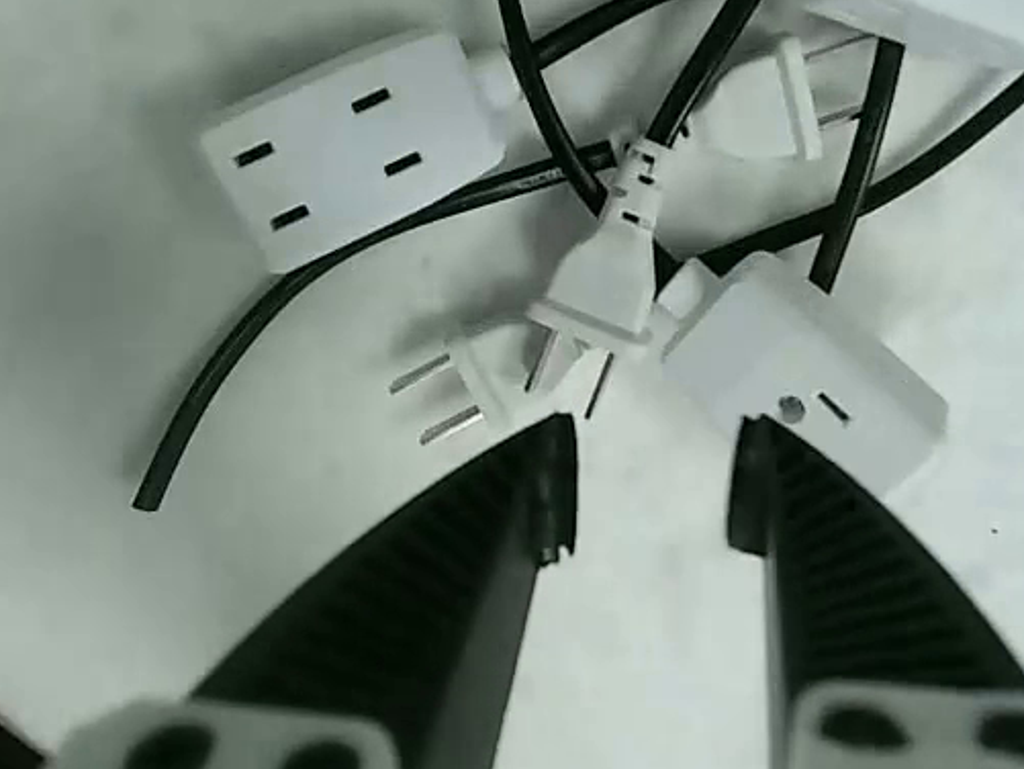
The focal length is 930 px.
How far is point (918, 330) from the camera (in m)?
0.20
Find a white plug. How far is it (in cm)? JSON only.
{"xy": [597, 291], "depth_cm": 17.4}
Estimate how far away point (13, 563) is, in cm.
20.7
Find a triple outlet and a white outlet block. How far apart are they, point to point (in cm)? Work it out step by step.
Triple outlet: pixel (350, 140), depth ≈ 16.3 cm
White outlet block: pixel (802, 360), depth ≈ 16.4 cm
Offset in the image plane ≈ 8.8 cm
Depth offset = 16.4 - 16.3 = 0.1 cm
Total distance = √(offset in the image plane² + depth offset²) = √(8.8² + 0.1²) = 8.8 cm
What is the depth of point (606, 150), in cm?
18.2
